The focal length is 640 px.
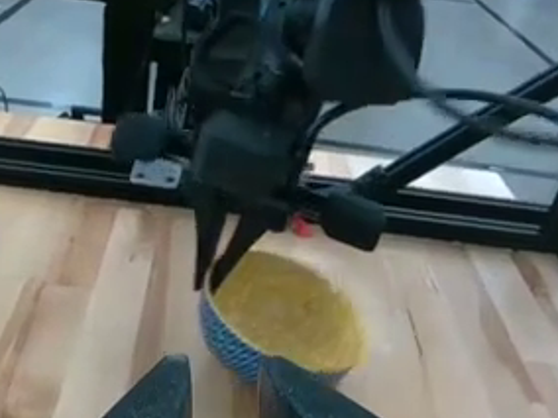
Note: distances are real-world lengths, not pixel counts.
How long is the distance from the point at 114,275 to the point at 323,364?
20.5cm

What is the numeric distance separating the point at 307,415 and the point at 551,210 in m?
0.684

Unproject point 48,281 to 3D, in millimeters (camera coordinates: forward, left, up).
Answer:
(519, 197, -61)

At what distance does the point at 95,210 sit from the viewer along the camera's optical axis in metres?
0.628

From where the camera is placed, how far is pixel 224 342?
1.379ft

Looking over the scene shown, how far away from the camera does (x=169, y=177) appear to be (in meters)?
0.669

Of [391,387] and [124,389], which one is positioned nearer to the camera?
[124,389]

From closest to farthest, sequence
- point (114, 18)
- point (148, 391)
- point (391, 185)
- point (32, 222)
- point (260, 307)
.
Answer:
point (148, 391), point (260, 307), point (32, 222), point (391, 185), point (114, 18)

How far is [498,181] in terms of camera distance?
827 mm

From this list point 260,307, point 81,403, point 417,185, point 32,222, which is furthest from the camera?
point 417,185

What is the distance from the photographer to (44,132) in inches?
29.26

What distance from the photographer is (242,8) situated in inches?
15.92

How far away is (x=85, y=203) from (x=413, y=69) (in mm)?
393

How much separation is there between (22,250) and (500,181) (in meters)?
0.570

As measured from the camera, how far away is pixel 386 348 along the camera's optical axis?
532 mm

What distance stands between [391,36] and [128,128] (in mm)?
180

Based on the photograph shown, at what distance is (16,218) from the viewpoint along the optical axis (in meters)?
0.589

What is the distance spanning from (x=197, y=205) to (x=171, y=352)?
0.411 feet

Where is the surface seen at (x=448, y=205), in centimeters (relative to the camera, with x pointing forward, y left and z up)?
(73.1, -17.8, 0.2)

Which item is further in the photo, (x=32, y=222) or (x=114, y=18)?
(x=114, y=18)

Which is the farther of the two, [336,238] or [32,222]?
[32,222]

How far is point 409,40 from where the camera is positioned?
0.352 meters

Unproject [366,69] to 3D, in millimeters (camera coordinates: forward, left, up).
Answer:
(344, -42, 70)
